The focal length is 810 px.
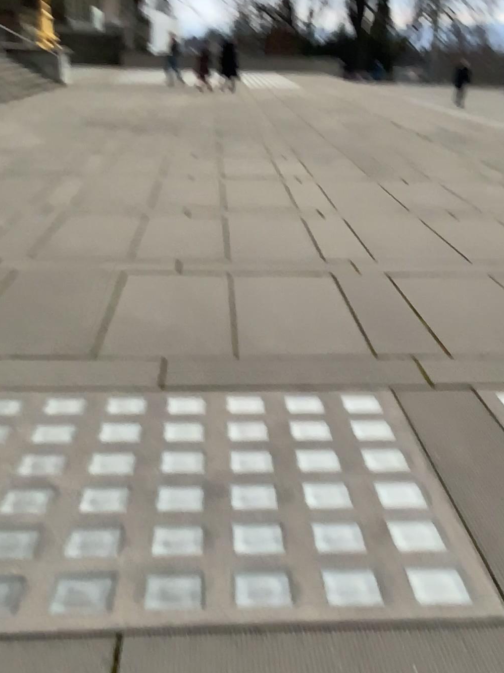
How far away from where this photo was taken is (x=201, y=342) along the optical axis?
4.31 metres

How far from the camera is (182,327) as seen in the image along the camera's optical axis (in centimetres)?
452

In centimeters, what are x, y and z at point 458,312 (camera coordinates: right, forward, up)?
(123, 480, 14)

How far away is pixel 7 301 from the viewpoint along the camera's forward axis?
4852 mm

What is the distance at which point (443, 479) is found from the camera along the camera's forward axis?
117 inches

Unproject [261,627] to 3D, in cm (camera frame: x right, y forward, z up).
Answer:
(3, 217, -79)

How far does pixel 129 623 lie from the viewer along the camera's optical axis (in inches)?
85.6

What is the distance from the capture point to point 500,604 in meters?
2.30

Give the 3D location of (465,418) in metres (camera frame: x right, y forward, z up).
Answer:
(0.93, 3.49, -0.36)

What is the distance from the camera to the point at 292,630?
7.09 ft

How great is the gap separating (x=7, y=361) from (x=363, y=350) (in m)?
1.81

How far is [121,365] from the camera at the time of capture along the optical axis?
3976mm

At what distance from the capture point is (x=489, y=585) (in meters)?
2.37
